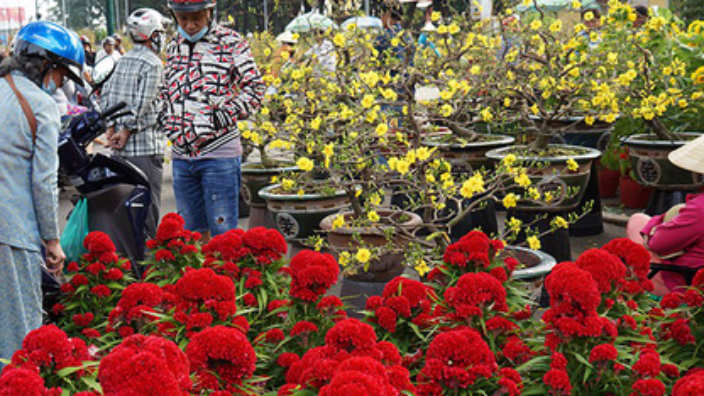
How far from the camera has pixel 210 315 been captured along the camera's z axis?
3.36 m

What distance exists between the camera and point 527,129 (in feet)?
27.1

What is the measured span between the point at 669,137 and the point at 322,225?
3.56 m

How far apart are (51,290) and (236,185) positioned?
1.71 meters

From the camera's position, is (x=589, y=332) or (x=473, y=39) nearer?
(x=589, y=332)

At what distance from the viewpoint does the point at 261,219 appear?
8.11 m

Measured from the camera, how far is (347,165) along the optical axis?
5.69 metres

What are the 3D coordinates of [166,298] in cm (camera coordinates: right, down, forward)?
(-74, 40, 374)

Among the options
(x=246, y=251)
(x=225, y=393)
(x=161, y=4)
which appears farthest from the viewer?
(x=161, y=4)

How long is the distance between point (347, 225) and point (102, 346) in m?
1.91

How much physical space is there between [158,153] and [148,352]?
512 centimetres

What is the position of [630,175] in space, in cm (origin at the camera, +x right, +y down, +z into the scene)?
(264, -21, 912)

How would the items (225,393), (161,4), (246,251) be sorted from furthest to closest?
(161,4)
(246,251)
(225,393)

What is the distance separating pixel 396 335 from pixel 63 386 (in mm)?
1219

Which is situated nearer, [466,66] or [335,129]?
[335,129]

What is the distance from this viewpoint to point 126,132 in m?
6.82

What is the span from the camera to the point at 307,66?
689 cm

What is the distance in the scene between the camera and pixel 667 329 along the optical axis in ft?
11.4

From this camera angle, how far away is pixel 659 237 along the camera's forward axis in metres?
4.69

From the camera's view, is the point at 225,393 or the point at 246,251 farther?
the point at 246,251

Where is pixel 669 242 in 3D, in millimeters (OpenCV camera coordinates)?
(1548, 220, 4676)

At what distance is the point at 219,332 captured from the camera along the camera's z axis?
2621 millimetres

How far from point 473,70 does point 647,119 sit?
1542mm
